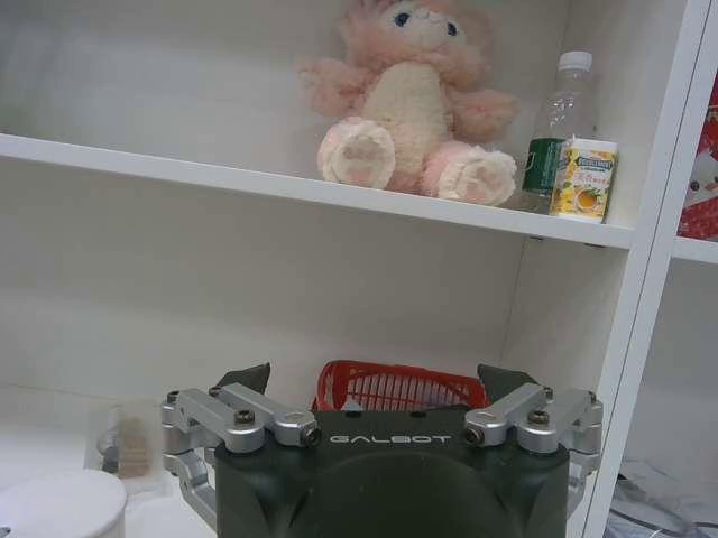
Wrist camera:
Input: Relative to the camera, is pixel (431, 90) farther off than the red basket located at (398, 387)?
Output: No
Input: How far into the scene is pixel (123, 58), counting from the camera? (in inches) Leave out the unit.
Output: 23.0
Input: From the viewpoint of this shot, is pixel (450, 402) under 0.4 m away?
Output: No
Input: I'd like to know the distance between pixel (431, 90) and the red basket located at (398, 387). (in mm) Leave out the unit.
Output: 396
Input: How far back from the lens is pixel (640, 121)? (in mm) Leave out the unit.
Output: 392
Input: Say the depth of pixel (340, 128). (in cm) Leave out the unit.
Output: 40.7
